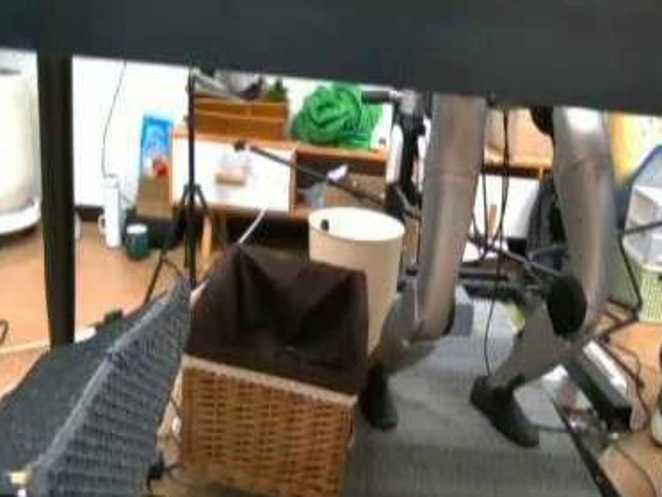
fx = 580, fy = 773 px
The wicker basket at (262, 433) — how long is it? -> 11.1 inches
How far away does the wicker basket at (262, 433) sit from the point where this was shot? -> 39.1 inches
